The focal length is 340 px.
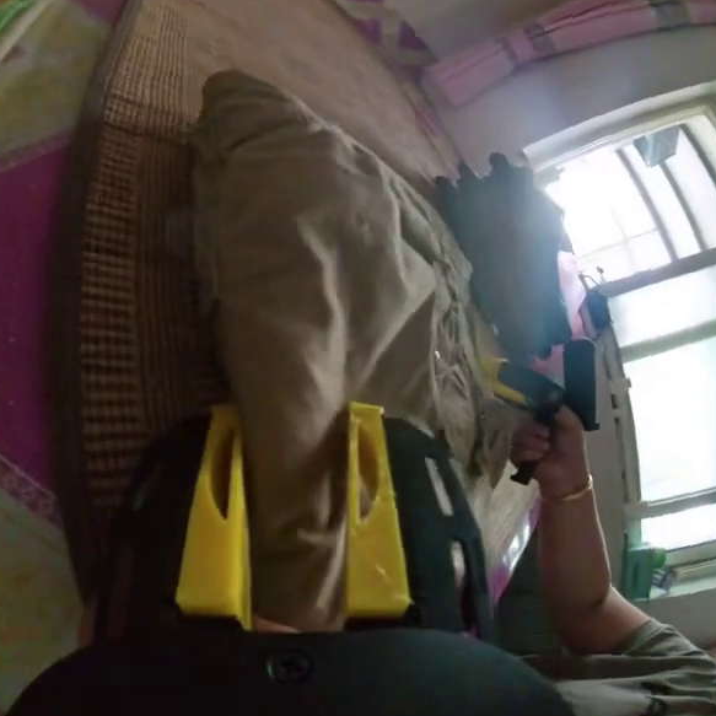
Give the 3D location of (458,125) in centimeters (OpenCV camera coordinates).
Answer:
(54.5, -118.1, 154.6)

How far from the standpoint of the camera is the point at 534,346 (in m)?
0.73

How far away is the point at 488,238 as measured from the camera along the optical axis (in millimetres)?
614

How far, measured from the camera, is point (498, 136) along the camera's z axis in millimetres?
1472

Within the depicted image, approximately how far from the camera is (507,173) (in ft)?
1.91

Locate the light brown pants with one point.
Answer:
[311, 291]

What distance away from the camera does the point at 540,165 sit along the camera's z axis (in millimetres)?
1439

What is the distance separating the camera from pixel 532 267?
60.8 cm

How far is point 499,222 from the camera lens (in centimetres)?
59.6

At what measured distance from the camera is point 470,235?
0.63 metres

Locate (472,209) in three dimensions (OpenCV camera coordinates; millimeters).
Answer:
(223, -285, 626)

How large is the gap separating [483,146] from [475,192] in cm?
121.2
